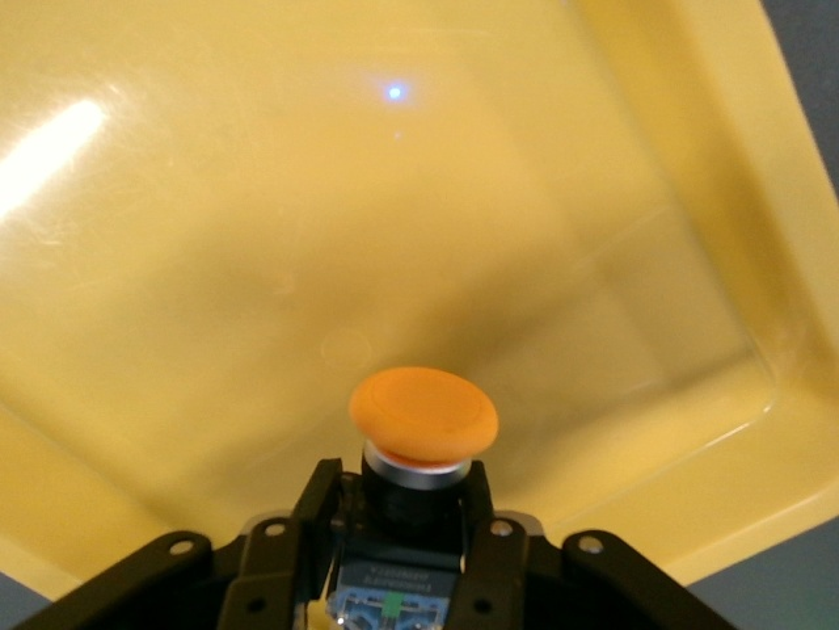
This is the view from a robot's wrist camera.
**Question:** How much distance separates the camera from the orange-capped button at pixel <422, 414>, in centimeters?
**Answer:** 12.4 cm.

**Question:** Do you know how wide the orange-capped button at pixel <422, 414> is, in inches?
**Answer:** 1.4 in.

